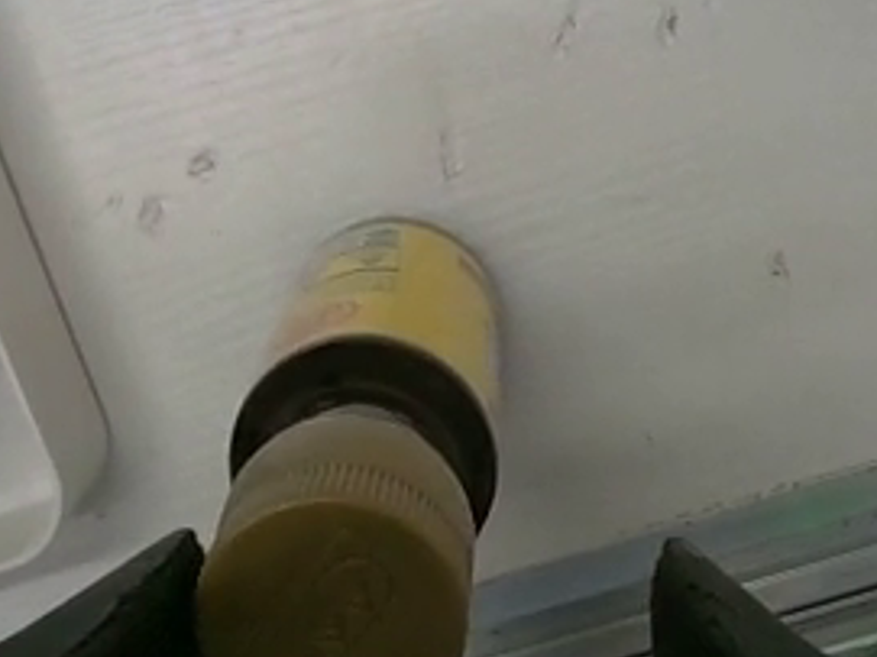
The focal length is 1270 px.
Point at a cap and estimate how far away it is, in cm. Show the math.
Pixel: (341, 555)
Edge pixels: (206, 566), (471, 585)
Span in pixels = sqrt((471 - 206)^2 + (585 - 566)^2) = 266 px
Actual span: about 2.6 cm
Distance from the camera = focal length * actual span / span in pixels = 1270 * 2.6 / 266 = 12.4 cm
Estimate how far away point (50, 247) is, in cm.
26.6
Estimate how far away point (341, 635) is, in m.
0.128
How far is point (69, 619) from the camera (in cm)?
11.1
